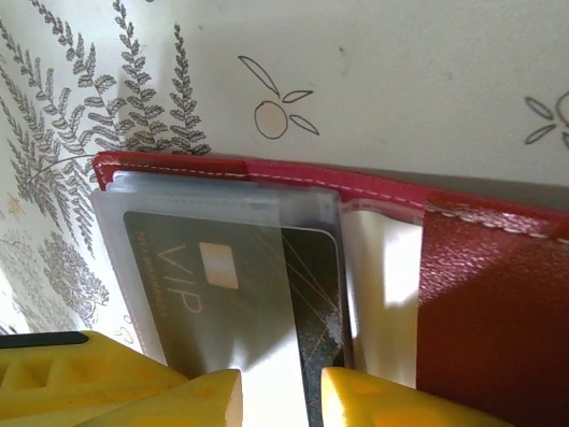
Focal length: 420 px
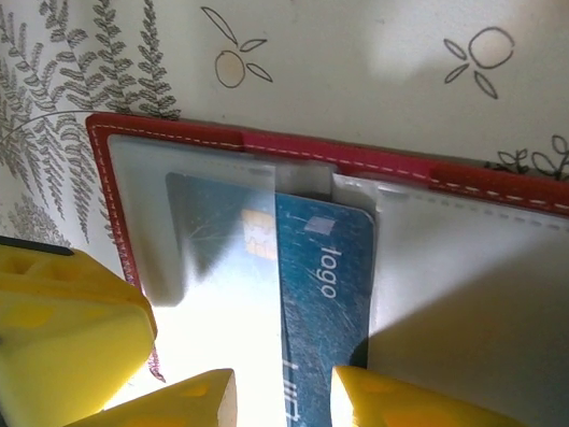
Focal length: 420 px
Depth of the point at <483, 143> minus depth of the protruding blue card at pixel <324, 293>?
about -2.5 cm
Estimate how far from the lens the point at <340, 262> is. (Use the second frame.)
about 8.5 cm
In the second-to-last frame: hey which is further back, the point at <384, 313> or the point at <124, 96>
the point at <124, 96>
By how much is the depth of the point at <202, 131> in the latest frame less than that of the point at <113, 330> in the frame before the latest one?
9.8 cm
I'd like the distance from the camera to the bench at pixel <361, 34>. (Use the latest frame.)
about 7.2 cm
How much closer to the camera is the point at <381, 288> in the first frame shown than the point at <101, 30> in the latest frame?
3.7 cm
